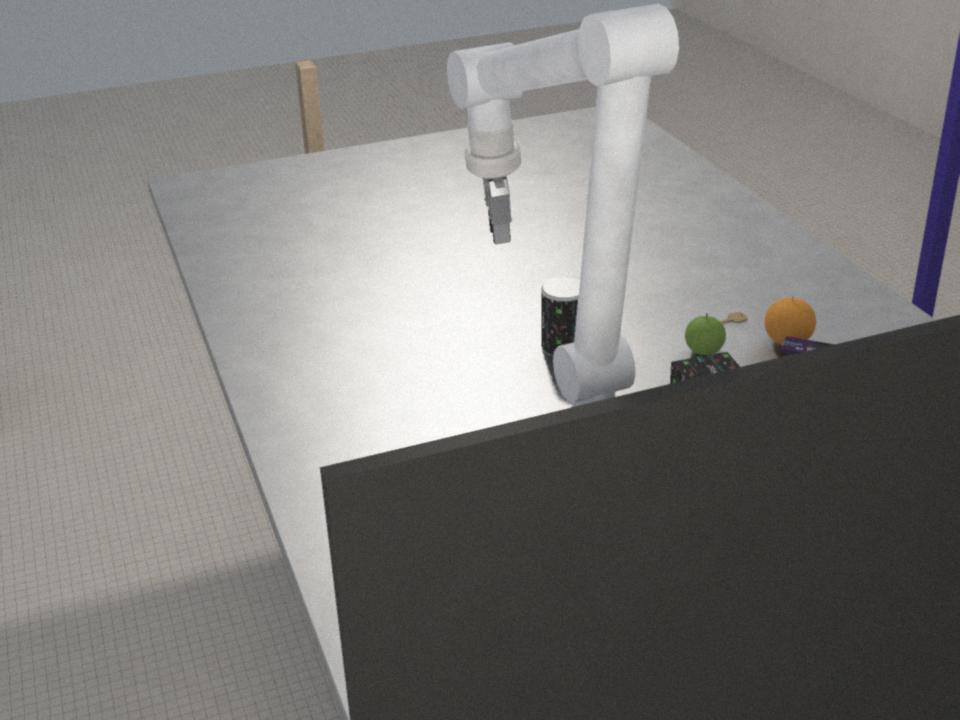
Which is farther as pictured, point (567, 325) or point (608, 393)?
point (567, 325)

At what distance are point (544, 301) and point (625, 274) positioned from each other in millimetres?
404

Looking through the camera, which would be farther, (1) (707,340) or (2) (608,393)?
(1) (707,340)

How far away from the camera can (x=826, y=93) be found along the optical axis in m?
5.426

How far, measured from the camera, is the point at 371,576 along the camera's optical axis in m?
1.112

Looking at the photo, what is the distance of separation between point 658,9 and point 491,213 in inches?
20.30

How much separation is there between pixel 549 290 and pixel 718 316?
322 mm

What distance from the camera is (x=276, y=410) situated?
1842 millimetres

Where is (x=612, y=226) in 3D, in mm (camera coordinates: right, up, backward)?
(157, 158, -1453)

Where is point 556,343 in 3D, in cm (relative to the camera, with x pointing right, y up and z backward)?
(12.0, 2.6, -193.0)

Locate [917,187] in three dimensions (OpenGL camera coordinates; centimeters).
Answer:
(161.8, 63.8, -454.1)

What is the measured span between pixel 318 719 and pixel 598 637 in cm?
133.1

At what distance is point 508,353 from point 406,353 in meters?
0.164

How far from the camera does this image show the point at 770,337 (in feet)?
6.402

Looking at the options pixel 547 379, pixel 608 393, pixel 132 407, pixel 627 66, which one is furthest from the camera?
pixel 132 407

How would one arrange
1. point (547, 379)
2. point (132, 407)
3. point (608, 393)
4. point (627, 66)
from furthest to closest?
point (132, 407) → point (547, 379) → point (608, 393) → point (627, 66)

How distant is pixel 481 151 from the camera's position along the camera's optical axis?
171.2cm

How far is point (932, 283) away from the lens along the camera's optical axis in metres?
3.460

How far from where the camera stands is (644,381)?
1.881 m

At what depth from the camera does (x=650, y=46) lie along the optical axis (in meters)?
1.311

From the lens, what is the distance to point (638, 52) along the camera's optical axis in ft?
4.290

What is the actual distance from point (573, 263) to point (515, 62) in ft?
2.418

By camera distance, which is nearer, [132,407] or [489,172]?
[489,172]
